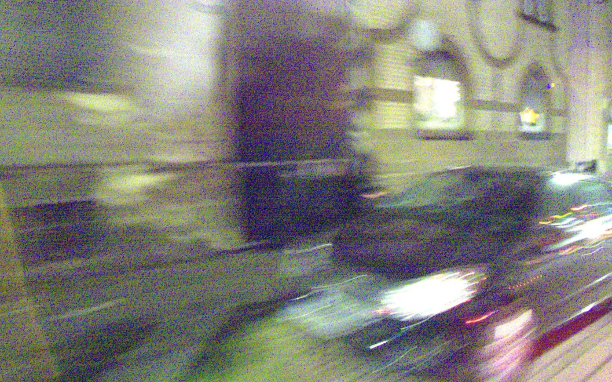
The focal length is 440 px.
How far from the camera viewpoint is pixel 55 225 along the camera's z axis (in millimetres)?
4861

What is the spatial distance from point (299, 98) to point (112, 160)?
4879 millimetres

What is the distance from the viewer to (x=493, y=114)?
10.3m

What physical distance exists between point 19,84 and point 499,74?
9.74 meters

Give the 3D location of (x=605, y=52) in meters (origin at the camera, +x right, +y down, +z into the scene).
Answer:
(10.50, -4.67, 14.77)

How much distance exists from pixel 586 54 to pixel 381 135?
12069mm

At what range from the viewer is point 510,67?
10.6 meters

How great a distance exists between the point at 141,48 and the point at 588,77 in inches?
630

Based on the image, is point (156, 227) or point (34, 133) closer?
point (34, 133)

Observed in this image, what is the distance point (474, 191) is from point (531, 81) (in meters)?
9.53

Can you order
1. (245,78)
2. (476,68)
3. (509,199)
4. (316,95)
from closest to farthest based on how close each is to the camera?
(509,199)
(316,95)
(476,68)
(245,78)

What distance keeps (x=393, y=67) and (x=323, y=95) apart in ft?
4.81

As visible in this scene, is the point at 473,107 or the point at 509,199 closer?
the point at 509,199

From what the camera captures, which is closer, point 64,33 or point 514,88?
point 64,33

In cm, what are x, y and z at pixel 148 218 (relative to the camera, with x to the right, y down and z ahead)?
(-186, 31, 524)

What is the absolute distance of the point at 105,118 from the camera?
495 centimetres

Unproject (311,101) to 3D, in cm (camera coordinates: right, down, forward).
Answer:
(11, -178, 887)

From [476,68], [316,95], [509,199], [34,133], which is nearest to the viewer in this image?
[34,133]

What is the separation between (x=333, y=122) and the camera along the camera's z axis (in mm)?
8365

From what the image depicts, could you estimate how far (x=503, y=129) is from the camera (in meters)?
10.6

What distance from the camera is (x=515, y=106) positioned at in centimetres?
1095

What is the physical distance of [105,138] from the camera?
16.3 ft

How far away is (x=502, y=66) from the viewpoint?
10382 mm
